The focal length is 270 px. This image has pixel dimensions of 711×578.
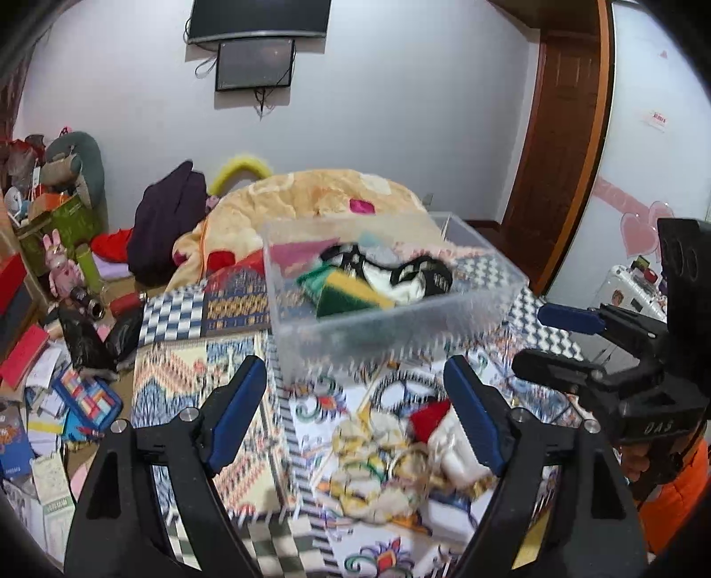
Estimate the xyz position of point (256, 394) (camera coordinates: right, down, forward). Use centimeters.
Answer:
(-4.0, 4.3, 9.9)

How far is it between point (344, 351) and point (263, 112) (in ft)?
4.851

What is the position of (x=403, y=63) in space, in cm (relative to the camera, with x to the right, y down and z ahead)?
(28.6, -135.3, 122.5)

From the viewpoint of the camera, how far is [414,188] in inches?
72.06

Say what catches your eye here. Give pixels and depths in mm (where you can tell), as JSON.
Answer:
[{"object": "peach blanket", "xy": [320, 195], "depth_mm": 788}, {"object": "patterned cloth", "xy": [378, 466], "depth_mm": 162}, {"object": "black-and-white sock", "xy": [413, 276], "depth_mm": 260}, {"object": "patterned bedspread", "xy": [186, 382], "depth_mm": 206}, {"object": "wooden door", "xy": [565, 133], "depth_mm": 1347}, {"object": "clear plastic bin", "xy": [400, 324]}]

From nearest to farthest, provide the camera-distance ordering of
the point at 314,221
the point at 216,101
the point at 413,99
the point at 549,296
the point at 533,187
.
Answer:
the point at 314,221
the point at 216,101
the point at 549,296
the point at 413,99
the point at 533,187

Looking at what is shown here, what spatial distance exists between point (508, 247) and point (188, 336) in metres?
2.392

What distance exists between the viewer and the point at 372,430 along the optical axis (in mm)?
182

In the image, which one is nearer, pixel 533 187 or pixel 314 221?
pixel 314 221

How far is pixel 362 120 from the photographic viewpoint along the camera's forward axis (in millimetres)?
1408

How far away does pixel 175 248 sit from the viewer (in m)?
0.593

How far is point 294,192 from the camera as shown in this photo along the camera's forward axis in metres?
0.777

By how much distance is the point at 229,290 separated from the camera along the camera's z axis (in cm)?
30.6

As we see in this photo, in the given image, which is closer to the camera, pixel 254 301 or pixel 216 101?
pixel 254 301

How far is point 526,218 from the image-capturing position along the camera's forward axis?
1951 millimetres

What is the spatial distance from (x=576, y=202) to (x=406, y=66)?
124.3 centimetres

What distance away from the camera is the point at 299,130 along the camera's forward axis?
1.332 metres

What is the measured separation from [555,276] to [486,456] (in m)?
1.591
